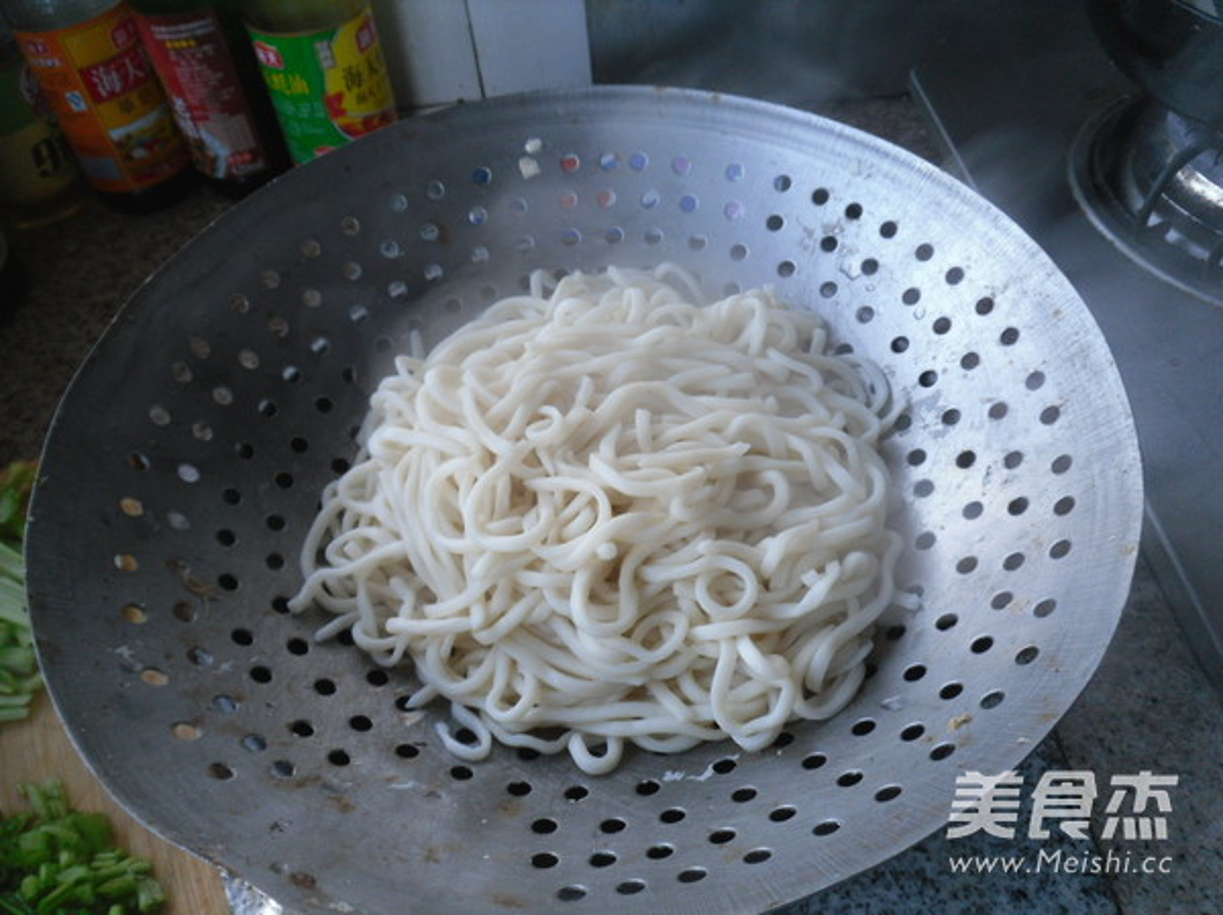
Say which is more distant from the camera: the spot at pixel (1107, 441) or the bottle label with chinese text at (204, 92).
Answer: The bottle label with chinese text at (204, 92).
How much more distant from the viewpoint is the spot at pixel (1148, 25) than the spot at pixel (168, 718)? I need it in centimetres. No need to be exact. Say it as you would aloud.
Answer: Seven centimetres.
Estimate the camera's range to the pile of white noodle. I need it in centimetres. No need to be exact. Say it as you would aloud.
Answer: Forty-seven centimetres.
